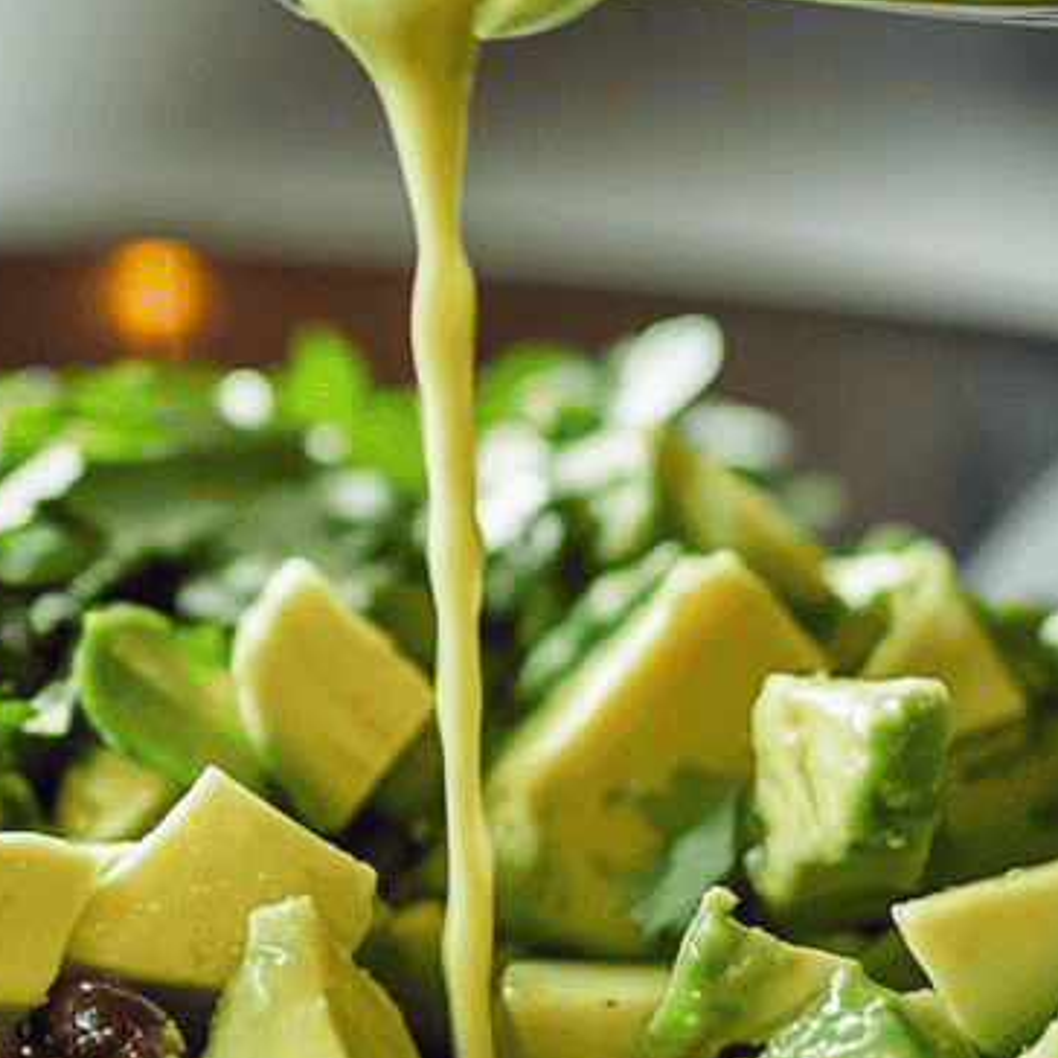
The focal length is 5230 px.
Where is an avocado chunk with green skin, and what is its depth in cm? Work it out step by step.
Position in the image: (637, 754)
Opposite edges: (515, 934), (757, 574)
Size in the image = √((757 − 515)² + (934 − 574)²) = 434 px
True size ≈ 3.6 cm
Distance from the camera = focal length × true size / size in the image = 5230 × 3.6 / 434 = 43.4 cm
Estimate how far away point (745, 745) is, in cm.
43.5
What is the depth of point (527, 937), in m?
0.434
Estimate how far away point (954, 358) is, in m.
0.530
